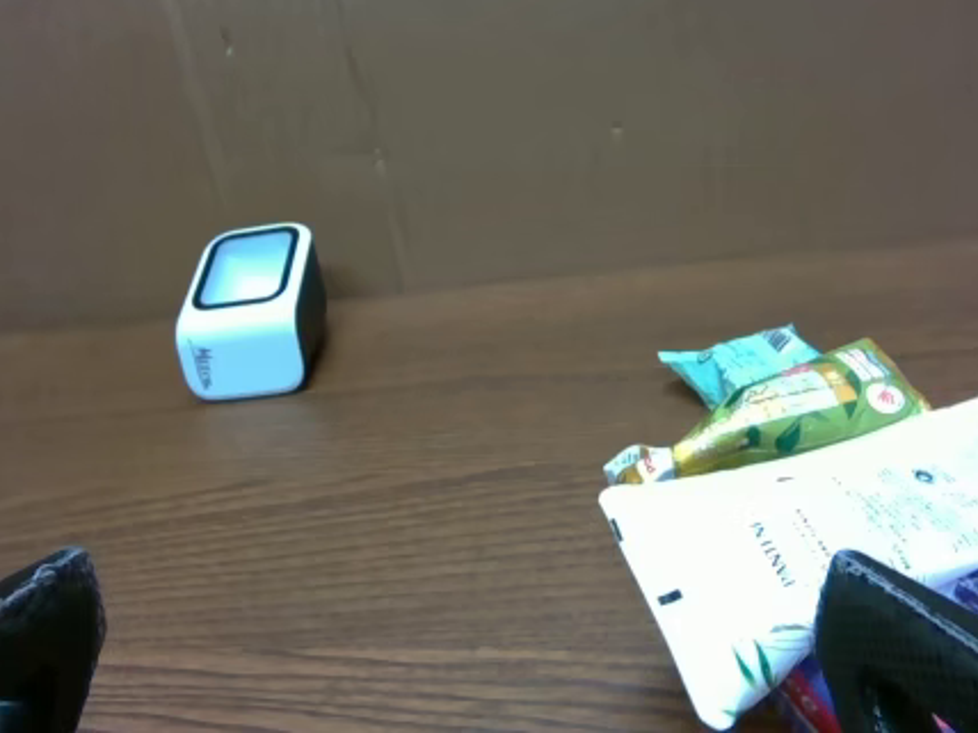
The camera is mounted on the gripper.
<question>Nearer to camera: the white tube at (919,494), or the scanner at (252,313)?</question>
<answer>The white tube.</answer>
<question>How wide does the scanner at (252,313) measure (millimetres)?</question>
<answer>Approx. 107 millimetres.</answer>
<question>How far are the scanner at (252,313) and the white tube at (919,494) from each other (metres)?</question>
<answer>Approx. 0.401 metres.</answer>
